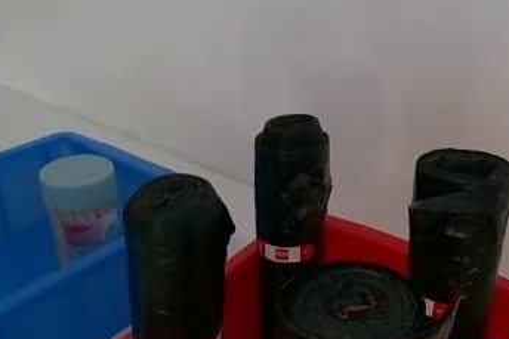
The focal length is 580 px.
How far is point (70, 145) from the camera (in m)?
0.485
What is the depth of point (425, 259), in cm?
28.2
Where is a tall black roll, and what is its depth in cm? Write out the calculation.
Position in the image: (179, 225)
Edges: (132, 303), (223, 296)
Size in pixels = sqrt((223 - 132)^2 + (303 - 296)^2) = 91 px
True size: about 3.7 cm
Distance from the camera = focal length * true size / size in pixels = 580 * 3.7 / 91 = 23.6 cm
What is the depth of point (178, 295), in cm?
23.2
